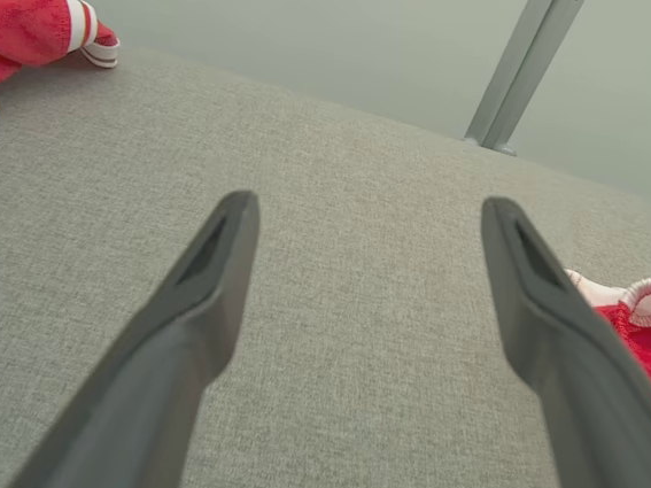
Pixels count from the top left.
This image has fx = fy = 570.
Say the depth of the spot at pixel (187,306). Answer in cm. 8
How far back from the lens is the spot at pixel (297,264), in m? 0.28
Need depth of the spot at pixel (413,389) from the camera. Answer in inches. 10
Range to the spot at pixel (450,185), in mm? 381
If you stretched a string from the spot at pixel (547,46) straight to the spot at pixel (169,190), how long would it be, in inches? 22
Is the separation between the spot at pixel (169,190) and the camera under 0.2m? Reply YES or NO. NO
